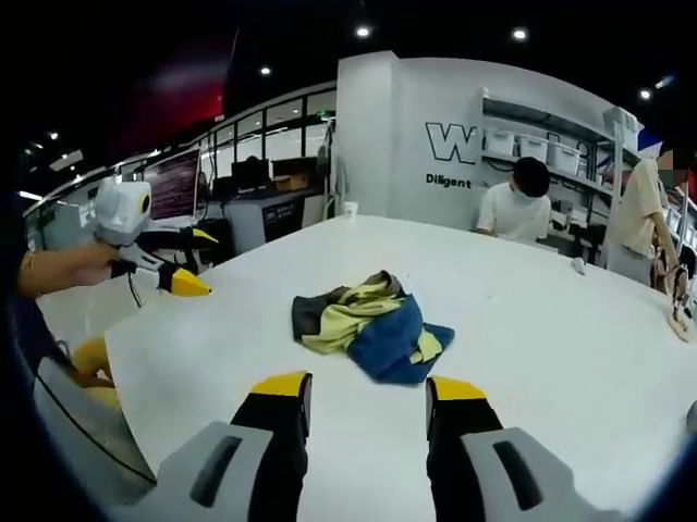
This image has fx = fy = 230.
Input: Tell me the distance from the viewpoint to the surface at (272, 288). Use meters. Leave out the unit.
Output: 0.413
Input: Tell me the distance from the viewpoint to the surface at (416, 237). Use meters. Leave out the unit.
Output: 0.649
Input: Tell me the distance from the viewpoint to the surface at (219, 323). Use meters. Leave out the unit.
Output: 0.318
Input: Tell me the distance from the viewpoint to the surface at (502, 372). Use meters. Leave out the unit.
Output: 0.230
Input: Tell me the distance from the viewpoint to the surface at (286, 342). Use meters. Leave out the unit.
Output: 0.293
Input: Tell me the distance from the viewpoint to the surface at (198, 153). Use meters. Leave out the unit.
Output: 0.576
